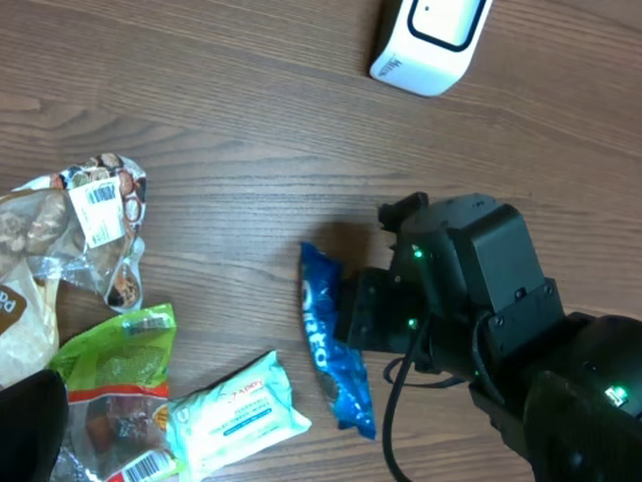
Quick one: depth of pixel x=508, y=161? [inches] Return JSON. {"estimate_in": 21.2}
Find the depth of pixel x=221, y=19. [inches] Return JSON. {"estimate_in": 16.9}
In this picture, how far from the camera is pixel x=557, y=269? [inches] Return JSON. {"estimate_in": 22.0}
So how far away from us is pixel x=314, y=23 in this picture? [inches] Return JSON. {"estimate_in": 18.2}
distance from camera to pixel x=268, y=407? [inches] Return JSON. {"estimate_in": 16.1}
